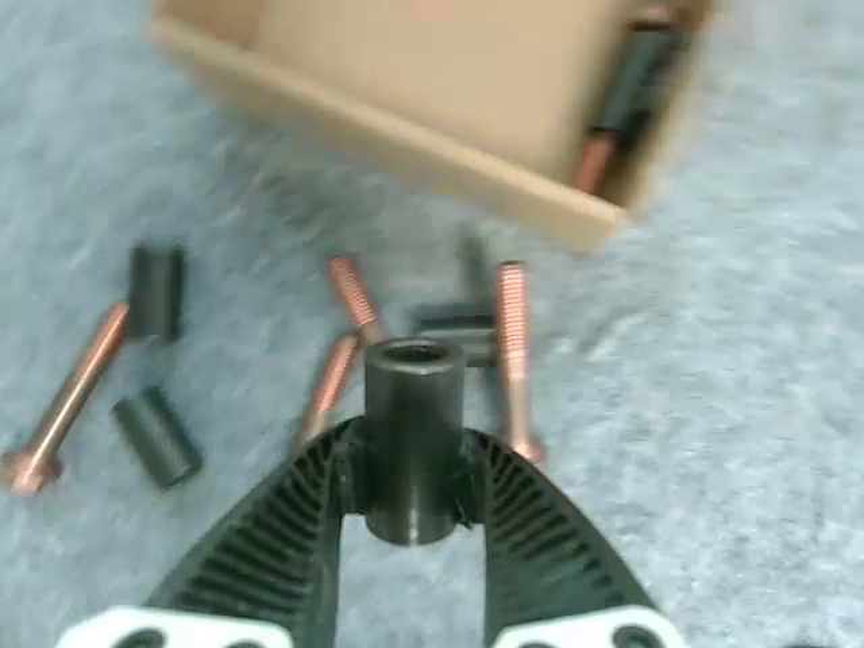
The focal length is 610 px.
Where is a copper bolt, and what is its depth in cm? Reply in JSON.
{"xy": [31, 466], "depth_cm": 21.9}
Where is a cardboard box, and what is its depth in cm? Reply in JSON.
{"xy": [469, 97], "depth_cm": 22.4}
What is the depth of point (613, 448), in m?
0.211
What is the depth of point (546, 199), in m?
0.171
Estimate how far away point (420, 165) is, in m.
0.191
